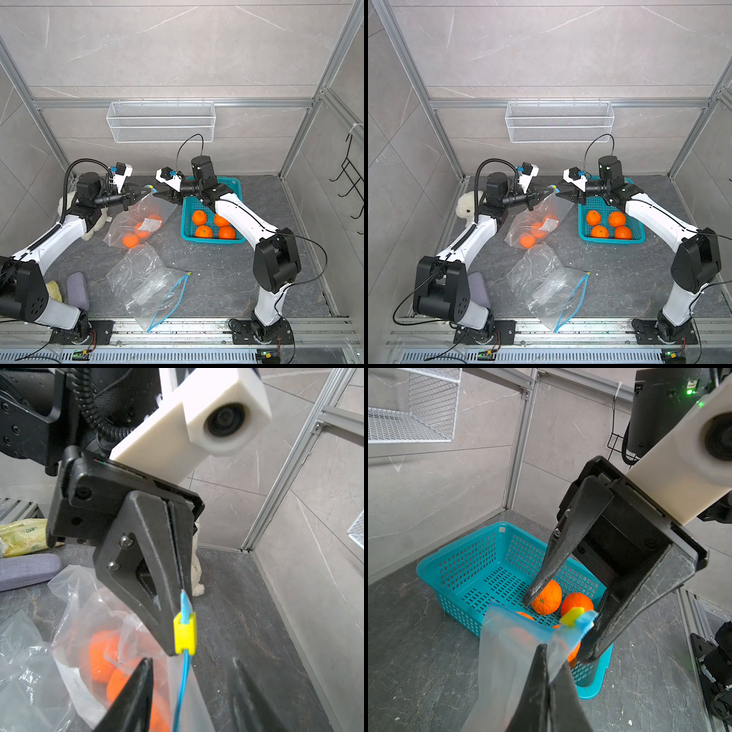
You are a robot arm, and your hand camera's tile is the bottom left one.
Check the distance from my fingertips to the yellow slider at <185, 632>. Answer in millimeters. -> 20 millimeters
